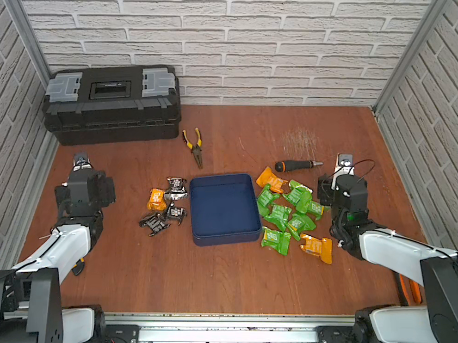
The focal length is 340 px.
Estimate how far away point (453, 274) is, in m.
0.46
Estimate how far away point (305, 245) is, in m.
0.89
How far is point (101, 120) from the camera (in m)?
1.03
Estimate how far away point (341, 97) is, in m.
1.25
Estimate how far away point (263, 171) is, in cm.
103.7
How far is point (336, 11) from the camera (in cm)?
98.7
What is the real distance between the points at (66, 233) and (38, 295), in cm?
17.1
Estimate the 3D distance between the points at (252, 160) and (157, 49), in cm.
47.6
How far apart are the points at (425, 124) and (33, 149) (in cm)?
123.5
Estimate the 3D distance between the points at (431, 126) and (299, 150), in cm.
38.4
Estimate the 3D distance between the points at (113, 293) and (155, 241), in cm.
16.2
